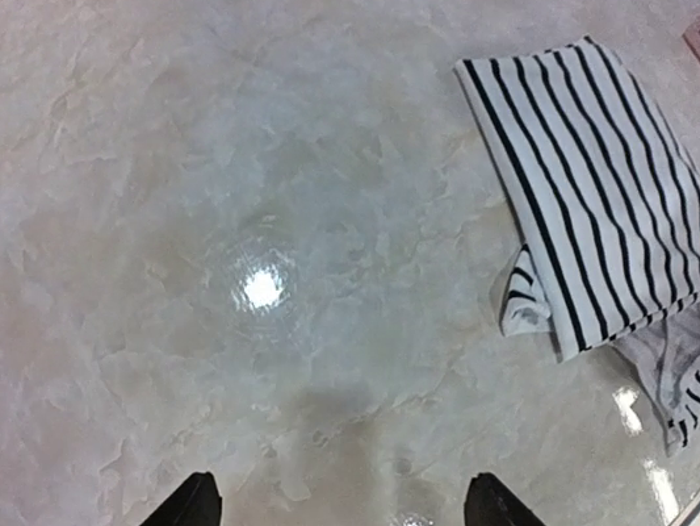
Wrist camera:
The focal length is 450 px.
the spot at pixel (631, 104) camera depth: 26.7 cm
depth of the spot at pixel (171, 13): 26.5 cm
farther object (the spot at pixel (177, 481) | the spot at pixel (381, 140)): The spot at pixel (381, 140)
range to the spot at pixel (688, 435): 24.3 cm
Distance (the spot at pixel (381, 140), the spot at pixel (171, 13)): 17.7 cm
